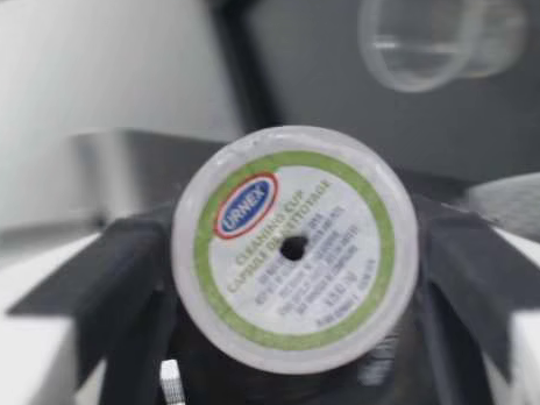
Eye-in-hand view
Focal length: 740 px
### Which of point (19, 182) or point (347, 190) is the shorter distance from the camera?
point (347, 190)

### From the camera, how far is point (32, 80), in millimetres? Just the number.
627

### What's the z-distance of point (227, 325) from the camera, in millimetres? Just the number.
114

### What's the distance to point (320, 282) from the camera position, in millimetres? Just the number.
113

